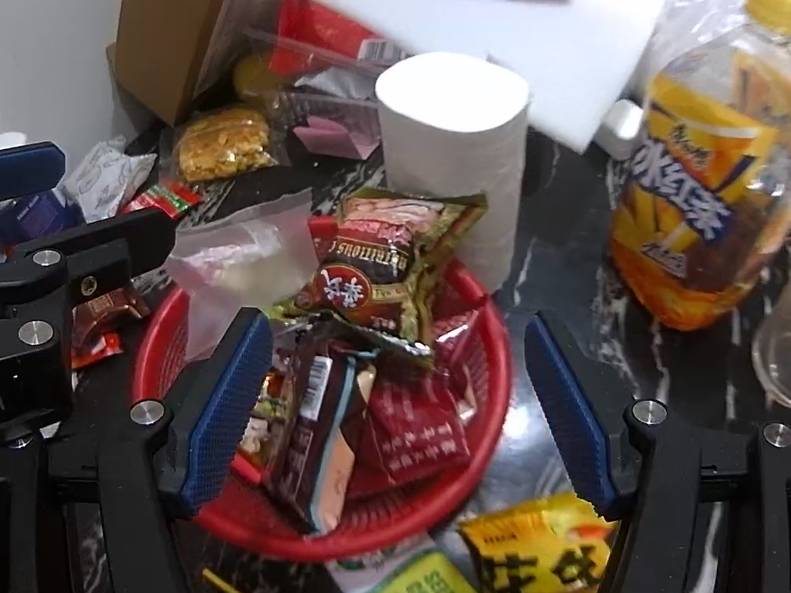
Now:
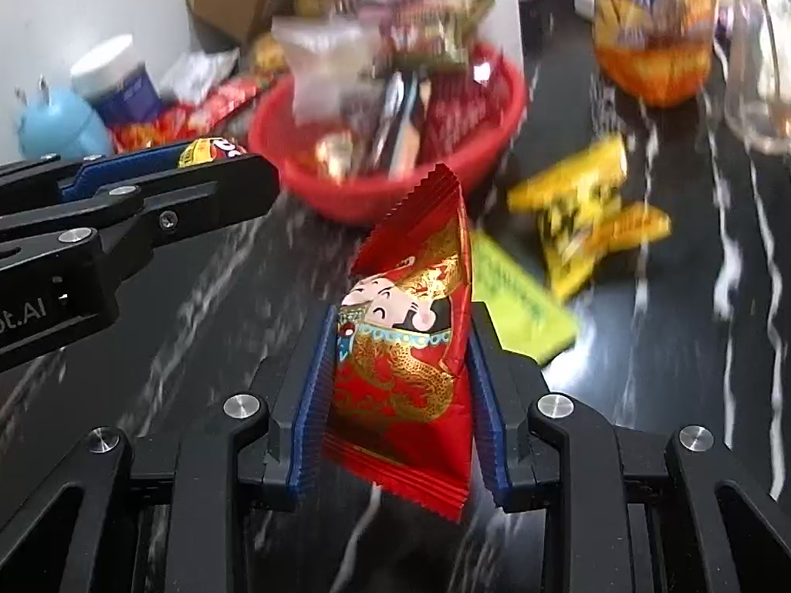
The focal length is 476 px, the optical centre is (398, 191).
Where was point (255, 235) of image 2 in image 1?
hidden
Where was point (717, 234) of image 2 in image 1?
[702, 543]
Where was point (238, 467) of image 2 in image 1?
on the gripper
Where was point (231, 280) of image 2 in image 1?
hidden
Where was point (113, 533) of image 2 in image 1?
on the gripper
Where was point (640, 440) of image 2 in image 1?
on the gripper
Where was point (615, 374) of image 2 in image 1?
out of view
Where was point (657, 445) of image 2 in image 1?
on the gripper
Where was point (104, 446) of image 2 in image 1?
on the gripper
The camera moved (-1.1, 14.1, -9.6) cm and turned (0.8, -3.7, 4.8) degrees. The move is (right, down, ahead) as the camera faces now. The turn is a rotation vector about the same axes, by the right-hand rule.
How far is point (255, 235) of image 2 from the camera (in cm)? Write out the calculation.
Match in image 1: hidden, so can't triangulate
Estimated depth ≈ 31.2 cm
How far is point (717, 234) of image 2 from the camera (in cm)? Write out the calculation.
Match in image 1: (702, 543)
Lens distortion: too large to triangulate
Estimated depth ≈ 23.6 cm
